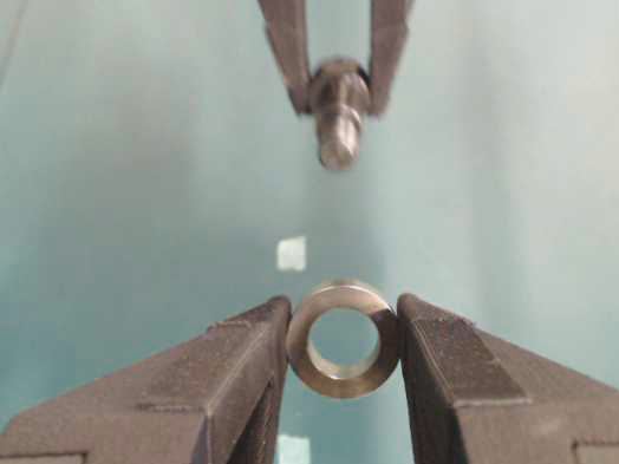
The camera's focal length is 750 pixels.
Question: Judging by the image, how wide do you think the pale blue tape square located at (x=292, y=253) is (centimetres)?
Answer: 1.2 cm

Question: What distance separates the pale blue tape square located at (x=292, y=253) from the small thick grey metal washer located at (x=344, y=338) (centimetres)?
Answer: 4.3 cm

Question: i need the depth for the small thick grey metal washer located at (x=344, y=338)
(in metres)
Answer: 0.290 m

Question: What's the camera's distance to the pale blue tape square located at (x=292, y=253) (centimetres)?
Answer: 30.5 cm

